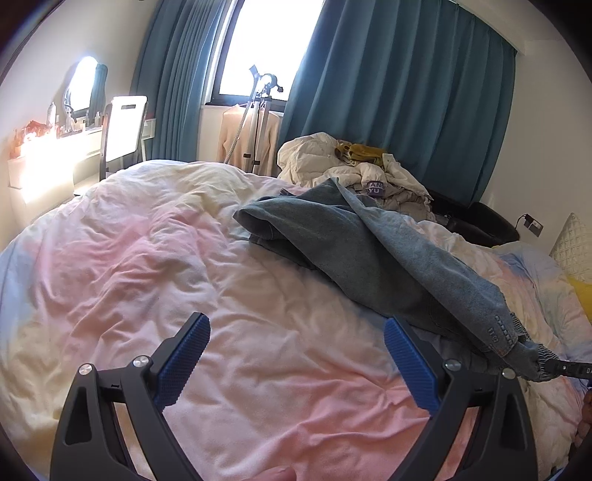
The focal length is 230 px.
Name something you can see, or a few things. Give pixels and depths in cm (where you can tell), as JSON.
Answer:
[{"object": "mirror", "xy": [79, 85]}, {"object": "pillow", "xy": [571, 241]}, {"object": "white chair", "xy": [123, 125], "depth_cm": 79.6}]

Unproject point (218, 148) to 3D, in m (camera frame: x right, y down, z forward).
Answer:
(-0.544, -0.740, 1.422)

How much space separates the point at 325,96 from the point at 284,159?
59.5 centimetres

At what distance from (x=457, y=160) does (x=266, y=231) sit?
179.1 cm

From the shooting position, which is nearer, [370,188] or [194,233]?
[194,233]

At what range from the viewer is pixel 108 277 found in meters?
0.230

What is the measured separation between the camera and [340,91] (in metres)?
1.215

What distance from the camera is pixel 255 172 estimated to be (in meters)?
1.327

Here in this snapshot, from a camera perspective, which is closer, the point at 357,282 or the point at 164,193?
the point at 357,282

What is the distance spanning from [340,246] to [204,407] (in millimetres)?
286

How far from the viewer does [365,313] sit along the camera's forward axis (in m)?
0.319

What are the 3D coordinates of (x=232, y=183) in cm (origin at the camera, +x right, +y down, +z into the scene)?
(-15.5, -17.0, 52.6)

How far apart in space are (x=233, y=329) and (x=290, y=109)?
1.480 metres

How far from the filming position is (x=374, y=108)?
1.245 metres

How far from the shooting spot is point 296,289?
1.100 feet

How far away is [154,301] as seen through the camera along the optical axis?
23.3 centimetres

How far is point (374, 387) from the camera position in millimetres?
220
